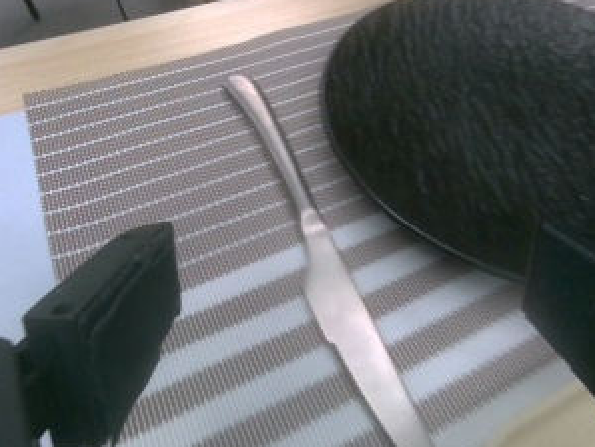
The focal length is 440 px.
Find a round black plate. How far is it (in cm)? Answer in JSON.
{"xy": [526, 116], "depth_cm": 23.2}
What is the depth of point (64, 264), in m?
0.18
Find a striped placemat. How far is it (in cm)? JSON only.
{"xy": [144, 166], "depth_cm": 21.6}
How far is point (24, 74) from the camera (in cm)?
28.0
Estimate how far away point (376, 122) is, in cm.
21.8
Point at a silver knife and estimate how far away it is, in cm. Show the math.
Location: (336, 296)
Edge pixels: (307, 278), (343, 261)
Size in the image = sqrt((343 - 307)^2 + (278 - 261)^2) = 40 px
Physical size ≈ 1.7 cm
Depth = focal length * physical size / size in the image = 440 * 1.7 / 40 = 18.7 cm
